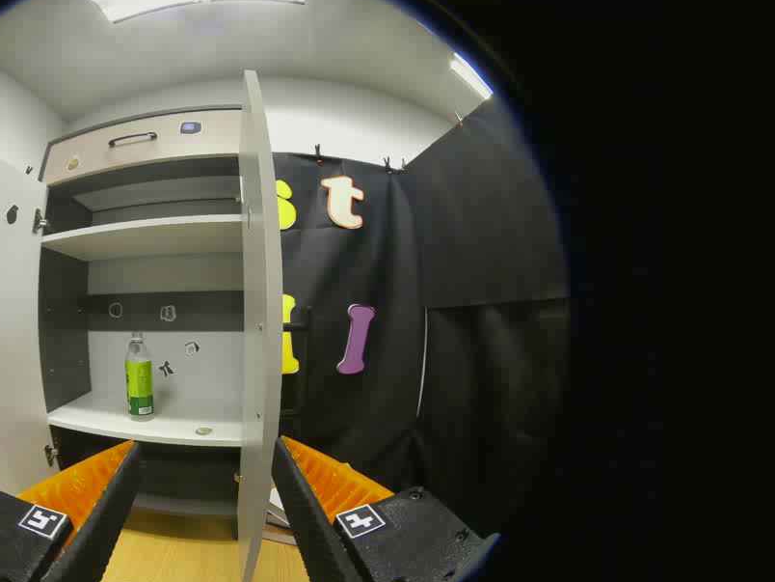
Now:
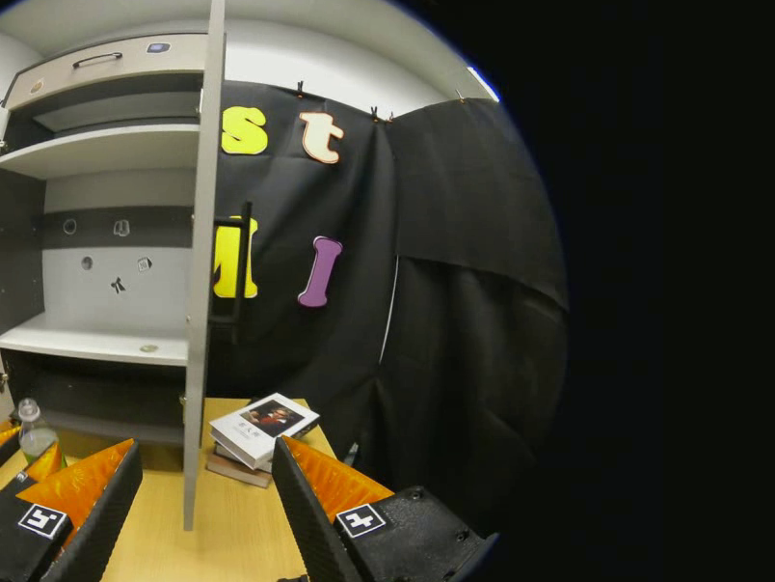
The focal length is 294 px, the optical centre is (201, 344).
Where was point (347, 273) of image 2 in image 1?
[381, 335]
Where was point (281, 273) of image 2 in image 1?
[320, 346]
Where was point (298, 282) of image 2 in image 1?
[336, 352]
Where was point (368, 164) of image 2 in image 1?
[389, 221]
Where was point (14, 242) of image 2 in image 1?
[60, 322]
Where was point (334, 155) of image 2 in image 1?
[357, 220]
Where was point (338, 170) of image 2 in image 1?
[363, 233]
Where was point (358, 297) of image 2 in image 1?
[392, 359]
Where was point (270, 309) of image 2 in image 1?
[311, 381]
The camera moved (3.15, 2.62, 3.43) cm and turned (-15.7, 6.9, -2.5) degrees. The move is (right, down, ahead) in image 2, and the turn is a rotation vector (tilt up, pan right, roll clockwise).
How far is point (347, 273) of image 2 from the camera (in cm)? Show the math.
Same point in image 1: (381, 335)
Lens distortion: too large to triangulate
Depth by eye ≈ 97.6 cm
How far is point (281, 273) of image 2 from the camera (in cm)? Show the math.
Same point in image 1: (320, 346)
Lens distortion: too large to triangulate
Depth by eye ≈ 98.3 cm
